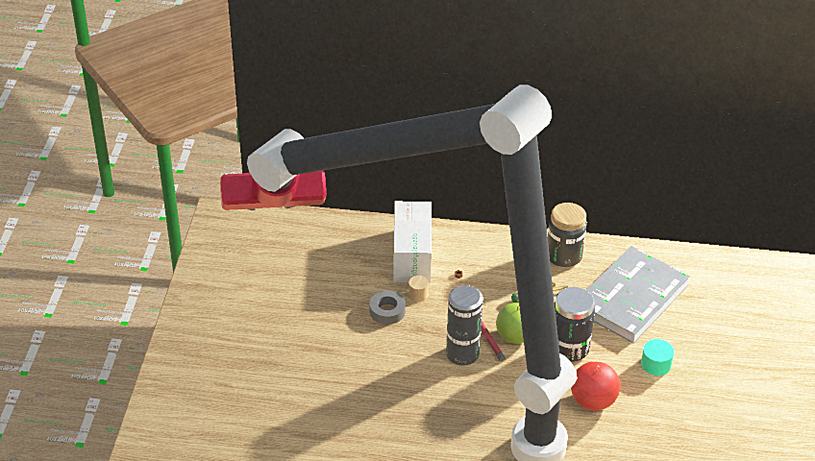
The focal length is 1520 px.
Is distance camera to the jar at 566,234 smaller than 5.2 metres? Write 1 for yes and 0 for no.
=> 1
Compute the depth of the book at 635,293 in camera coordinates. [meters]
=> 2.50
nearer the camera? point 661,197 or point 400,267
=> point 400,267
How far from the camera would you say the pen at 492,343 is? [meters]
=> 2.43
